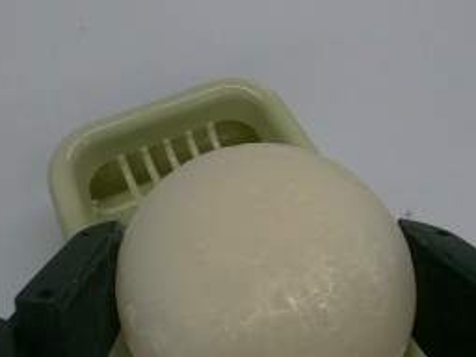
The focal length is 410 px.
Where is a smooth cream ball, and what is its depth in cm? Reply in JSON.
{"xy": [264, 276], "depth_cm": 7.5}
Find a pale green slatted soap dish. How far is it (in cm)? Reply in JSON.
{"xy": [119, 153], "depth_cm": 14.5}
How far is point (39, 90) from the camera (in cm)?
18.6
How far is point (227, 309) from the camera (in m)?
0.073
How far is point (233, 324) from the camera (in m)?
0.072
